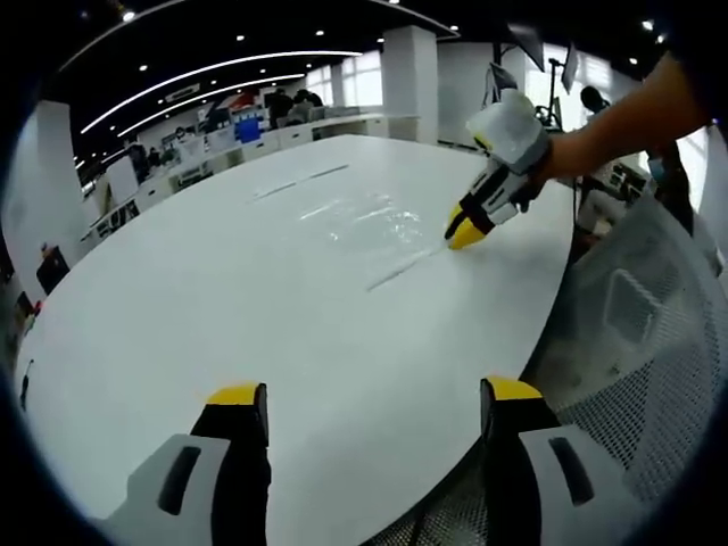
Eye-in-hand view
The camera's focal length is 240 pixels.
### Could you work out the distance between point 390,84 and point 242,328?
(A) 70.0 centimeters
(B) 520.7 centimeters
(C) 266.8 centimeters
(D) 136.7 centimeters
B

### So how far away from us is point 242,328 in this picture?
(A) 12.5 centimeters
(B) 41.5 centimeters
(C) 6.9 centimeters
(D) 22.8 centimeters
D

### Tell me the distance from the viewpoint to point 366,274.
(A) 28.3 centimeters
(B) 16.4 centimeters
A

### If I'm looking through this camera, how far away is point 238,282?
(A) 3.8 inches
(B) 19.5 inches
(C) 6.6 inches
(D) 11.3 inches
D

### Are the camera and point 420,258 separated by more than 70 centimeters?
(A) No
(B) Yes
A

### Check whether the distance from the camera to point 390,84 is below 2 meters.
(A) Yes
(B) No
B

